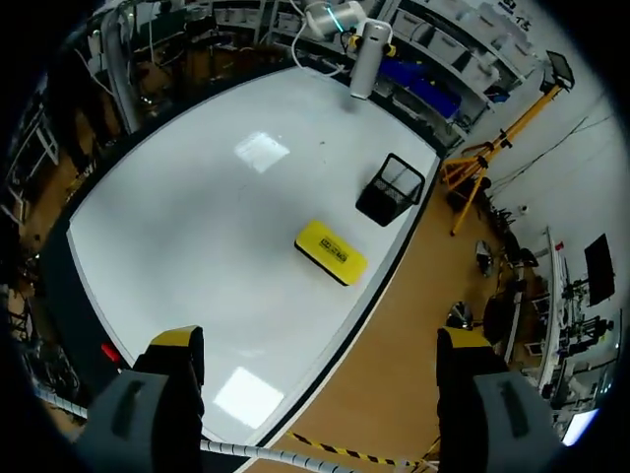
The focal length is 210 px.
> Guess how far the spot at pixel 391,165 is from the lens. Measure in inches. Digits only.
12.9
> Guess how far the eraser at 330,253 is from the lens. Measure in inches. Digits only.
12.0
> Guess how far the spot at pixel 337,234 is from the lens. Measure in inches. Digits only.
13.8
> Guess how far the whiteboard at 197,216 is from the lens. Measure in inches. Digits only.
11.7
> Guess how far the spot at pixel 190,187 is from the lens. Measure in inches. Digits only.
12.2
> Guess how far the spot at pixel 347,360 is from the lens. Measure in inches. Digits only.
39.7
